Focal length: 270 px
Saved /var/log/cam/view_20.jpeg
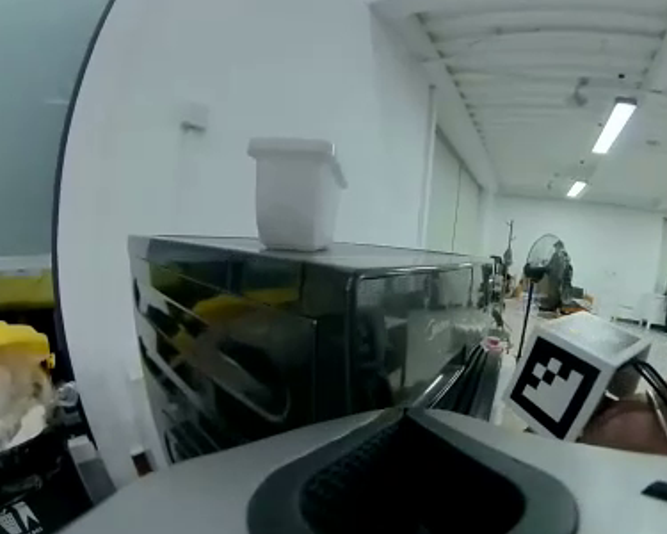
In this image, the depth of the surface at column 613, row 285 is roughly 3.56 metres.
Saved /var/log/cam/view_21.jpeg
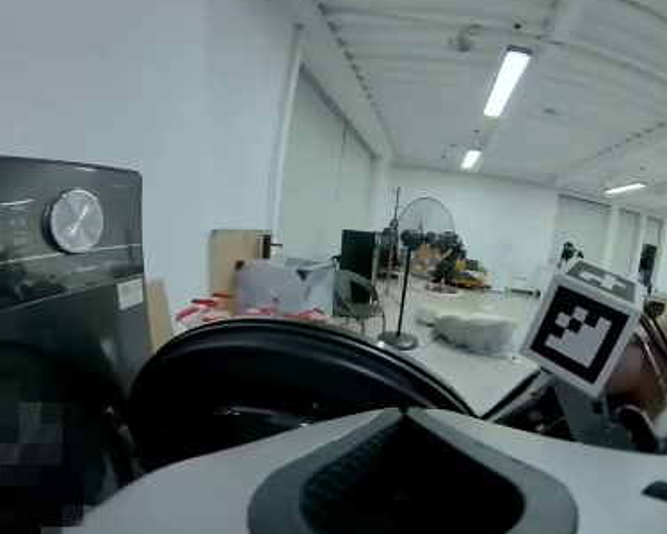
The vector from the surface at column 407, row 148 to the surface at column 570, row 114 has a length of 3.25 metres.
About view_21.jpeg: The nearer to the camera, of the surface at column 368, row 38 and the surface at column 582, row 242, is the surface at column 368, row 38.
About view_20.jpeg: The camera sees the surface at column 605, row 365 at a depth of 0.09 metres.
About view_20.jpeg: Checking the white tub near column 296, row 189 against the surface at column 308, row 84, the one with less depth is the white tub near column 296, row 189.
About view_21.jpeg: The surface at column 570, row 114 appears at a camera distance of 2.30 metres.
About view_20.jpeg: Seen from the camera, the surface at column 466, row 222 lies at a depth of 4.46 metres.
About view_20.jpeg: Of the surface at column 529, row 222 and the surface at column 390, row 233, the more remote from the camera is the surface at column 529, row 222.
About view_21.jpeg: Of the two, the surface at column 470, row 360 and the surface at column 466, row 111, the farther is the surface at column 466, row 111.
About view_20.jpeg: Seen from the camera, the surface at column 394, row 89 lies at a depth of 1.74 metres.
